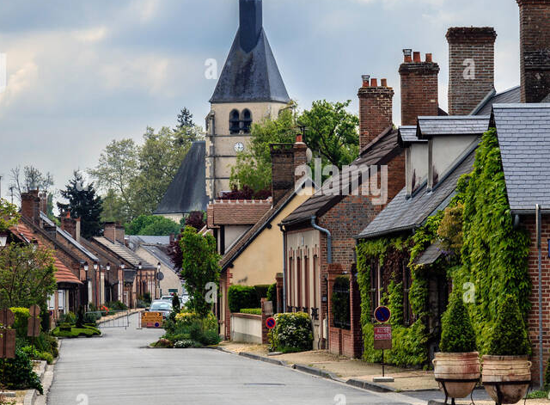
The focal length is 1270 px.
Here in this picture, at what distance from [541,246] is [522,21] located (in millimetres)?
9926

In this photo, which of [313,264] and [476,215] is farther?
[313,264]

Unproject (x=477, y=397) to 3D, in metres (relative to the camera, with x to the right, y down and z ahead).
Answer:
(3.78, 3.64, 23.44)

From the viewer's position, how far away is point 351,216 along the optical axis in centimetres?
4239

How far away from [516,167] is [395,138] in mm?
18060

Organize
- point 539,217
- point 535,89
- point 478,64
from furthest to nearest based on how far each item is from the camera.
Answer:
point 478,64
point 535,89
point 539,217

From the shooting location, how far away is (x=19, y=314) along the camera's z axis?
37459 millimetres

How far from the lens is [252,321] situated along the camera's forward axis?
53021 millimetres

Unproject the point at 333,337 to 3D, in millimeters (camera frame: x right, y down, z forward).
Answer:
(1923, 4406, 41237)

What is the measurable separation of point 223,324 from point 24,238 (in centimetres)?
1049

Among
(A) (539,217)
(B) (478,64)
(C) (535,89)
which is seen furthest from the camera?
(B) (478,64)

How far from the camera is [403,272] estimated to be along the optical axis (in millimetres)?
32099

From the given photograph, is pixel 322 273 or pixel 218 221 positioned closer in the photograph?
pixel 322 273

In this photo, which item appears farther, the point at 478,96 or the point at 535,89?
the point at 478,96

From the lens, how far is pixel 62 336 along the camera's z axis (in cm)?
6556

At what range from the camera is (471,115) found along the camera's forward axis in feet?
120

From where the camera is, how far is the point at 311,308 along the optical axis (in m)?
45.2

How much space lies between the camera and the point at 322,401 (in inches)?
938

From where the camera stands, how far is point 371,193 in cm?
4196

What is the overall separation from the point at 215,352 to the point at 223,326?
11398 millimetres

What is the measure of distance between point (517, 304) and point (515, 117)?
4.47m

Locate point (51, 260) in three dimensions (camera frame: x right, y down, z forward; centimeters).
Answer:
(-811, 209, 4640)

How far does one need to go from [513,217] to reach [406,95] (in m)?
18.1
